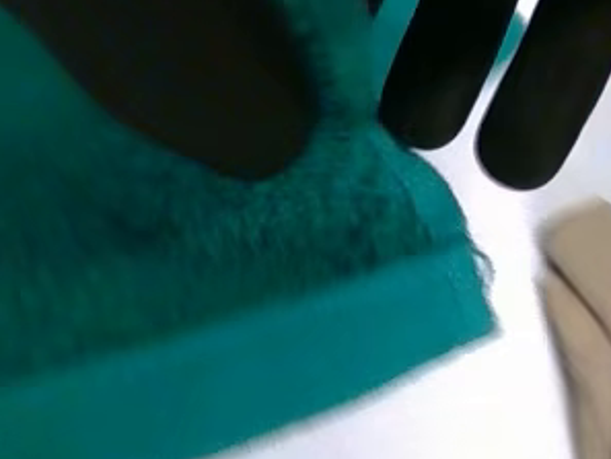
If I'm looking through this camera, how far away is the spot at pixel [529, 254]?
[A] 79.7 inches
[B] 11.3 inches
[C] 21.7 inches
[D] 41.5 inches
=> [B] 11.3 inches
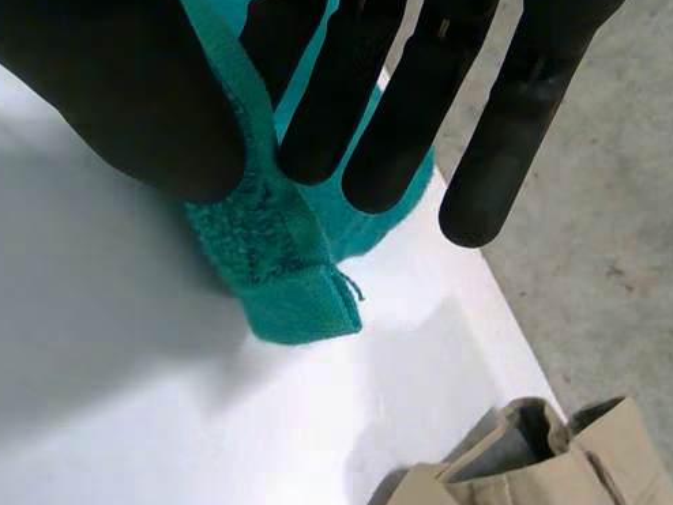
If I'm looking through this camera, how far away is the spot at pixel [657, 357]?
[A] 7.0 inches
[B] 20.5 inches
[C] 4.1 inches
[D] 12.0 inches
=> [B] 20.5 inches
